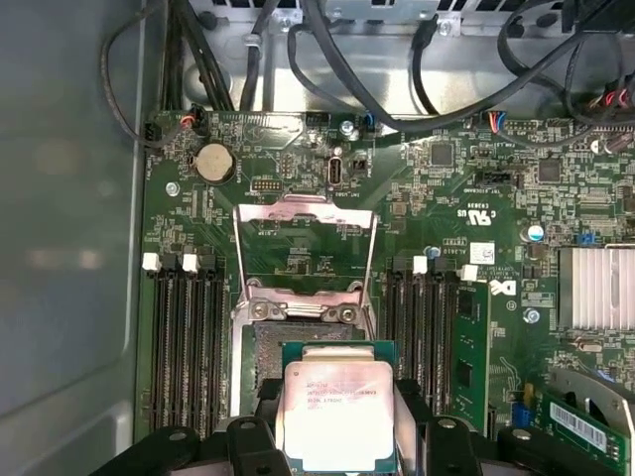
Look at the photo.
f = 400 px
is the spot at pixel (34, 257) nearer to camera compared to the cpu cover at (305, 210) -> yes
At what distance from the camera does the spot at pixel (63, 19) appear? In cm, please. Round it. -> Depth: 15 cm.
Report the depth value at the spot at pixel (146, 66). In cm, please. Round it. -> It's roughly 22 cm from the lens.
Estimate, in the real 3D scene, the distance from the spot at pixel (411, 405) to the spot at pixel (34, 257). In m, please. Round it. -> Looks like 0.14 m.
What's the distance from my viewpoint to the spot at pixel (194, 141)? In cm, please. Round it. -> I'd say 22 cm.
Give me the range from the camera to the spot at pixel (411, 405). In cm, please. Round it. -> 13 cm.
